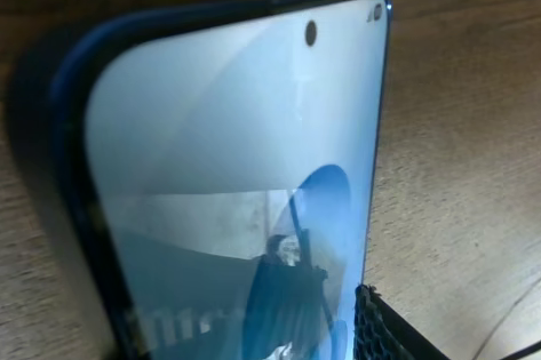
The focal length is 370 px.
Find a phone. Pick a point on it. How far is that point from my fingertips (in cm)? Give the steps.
Where the fingertips would meet: pixel (280, 311), depth ≈ 9.5 cm
Phone: pixel (193, 112), depth ≈ 6.3 cm
Ahead = object depth − fingertip depth = 6.3 − 9.5 = -3.2 cm
Right of the fingertips ≈ -1.4 cm
Down from the fingertips ≈ -4.5 cm
Straight-line distance = √(ahead² + right² + down²) = √((-3.2)² + (-1.4)² + (-4.5)²) = 5.7 cm
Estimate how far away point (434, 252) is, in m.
0.15
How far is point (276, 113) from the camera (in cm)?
7.2
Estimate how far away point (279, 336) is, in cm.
9.6
